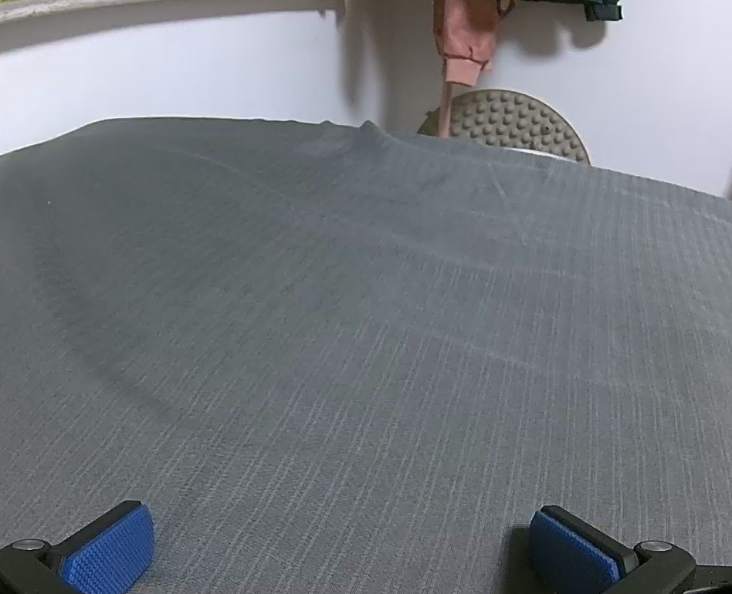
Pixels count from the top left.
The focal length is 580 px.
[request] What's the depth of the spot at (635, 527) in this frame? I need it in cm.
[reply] about 16.6 centimetres
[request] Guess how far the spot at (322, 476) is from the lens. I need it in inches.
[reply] about 7.1 inches
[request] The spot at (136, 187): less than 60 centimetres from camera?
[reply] yes
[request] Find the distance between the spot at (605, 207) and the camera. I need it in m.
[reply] about 0.418 metres
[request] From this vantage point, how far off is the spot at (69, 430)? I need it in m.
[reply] about 0.182 metres
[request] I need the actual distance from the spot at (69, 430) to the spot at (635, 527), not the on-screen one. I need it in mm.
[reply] about 197 millimetres
